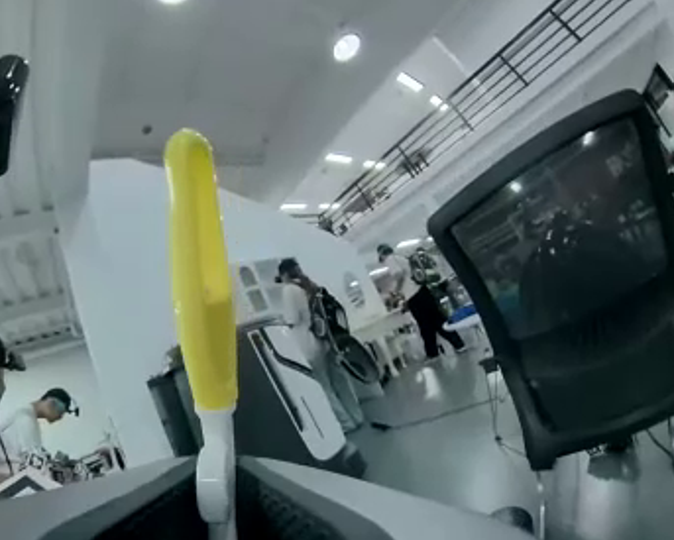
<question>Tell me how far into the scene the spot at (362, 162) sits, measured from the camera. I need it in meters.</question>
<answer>Around 6.17 meters.</answer>
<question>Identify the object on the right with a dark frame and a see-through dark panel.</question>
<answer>It appears to be the mesh backrest of an office chair.</answer>
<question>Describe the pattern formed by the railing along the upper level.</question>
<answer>The railing has dark parallel bars running lengthwise, crossed by evenly spaced posts.</answer>
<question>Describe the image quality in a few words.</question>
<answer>Soft, slightly blurry, with muted colours.</answer>
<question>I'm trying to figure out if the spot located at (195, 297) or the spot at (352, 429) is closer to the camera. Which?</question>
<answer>The spot located at (195, 297).</answer>
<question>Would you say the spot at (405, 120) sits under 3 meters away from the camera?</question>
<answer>No.</answer>
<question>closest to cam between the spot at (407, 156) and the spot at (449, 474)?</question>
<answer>The spot at (449, 474).</answer>
